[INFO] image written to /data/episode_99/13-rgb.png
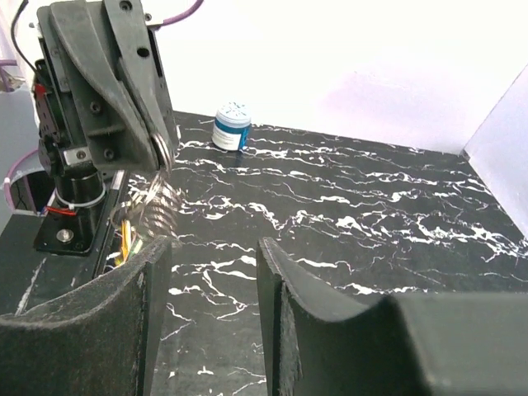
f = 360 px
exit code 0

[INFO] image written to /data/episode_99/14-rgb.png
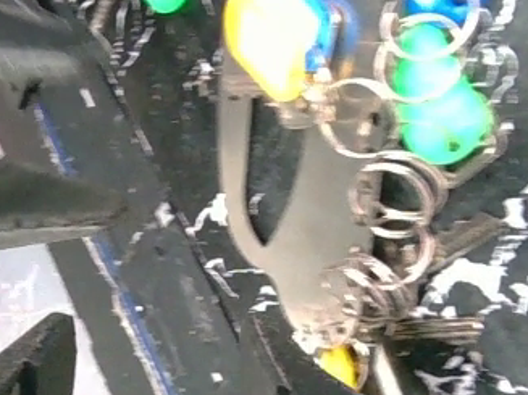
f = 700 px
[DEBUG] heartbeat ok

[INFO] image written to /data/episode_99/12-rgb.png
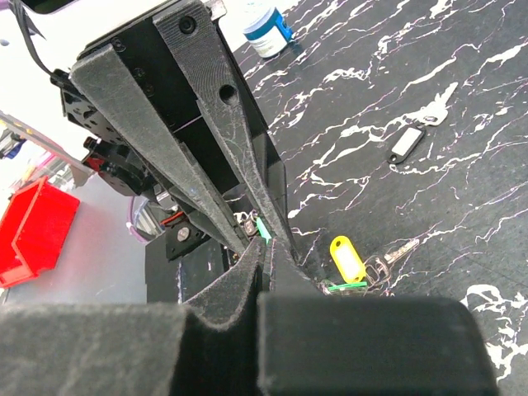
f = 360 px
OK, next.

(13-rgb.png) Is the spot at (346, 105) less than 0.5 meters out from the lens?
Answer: No.
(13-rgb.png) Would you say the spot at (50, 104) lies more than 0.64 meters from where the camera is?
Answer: No.
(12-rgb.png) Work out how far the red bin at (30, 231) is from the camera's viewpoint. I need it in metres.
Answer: Around 0.628 meters.
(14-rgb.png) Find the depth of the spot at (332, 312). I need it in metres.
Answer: Around 0.236 meters.
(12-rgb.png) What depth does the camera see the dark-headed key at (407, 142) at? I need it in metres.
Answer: Around 0.336 meters.
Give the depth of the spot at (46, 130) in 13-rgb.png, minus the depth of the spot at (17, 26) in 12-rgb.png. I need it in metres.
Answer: 0.100 meters.
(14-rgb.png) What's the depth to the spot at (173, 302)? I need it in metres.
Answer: Around 0.312 meters.
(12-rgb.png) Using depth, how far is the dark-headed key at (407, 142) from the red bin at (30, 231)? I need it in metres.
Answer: Around 0.619 meters.
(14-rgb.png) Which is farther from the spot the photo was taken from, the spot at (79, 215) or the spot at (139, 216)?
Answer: The spot at (139, 216).
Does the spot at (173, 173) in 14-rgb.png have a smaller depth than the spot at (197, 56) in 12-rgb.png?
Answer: No.
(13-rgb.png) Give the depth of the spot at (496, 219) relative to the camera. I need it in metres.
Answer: Around 0.705 meters.
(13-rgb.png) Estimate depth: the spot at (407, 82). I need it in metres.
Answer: Around 0.759 meters.
